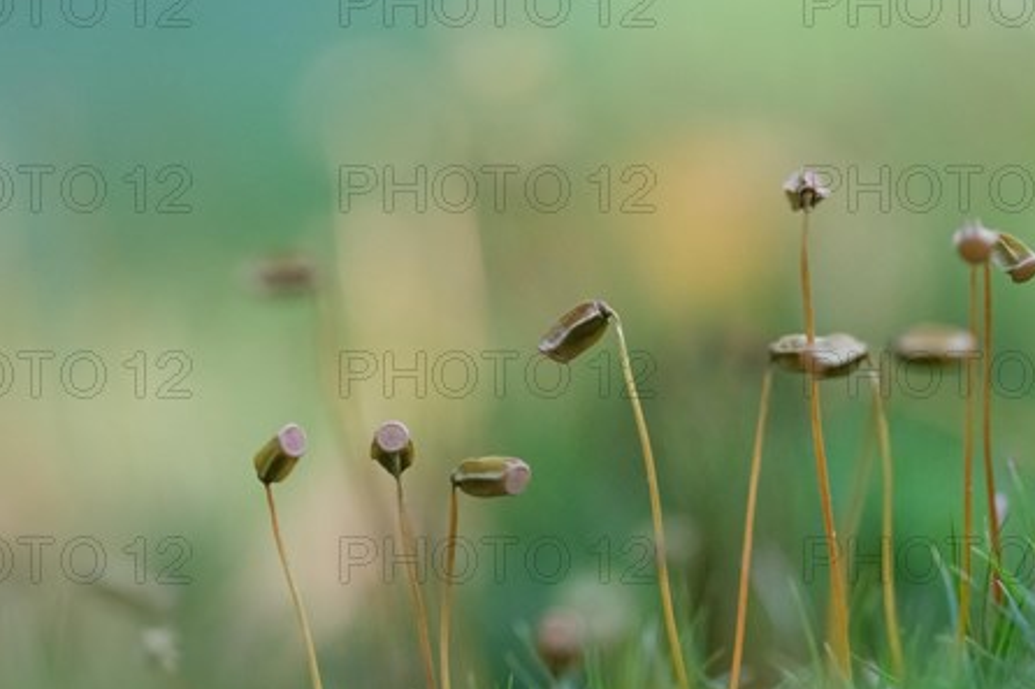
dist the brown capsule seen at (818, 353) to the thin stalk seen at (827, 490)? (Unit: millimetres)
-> 9 mm.
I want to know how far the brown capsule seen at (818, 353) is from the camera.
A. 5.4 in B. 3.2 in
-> A.
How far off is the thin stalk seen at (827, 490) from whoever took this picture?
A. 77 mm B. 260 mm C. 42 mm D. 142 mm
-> D.
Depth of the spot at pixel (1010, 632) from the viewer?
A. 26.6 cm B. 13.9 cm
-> B.
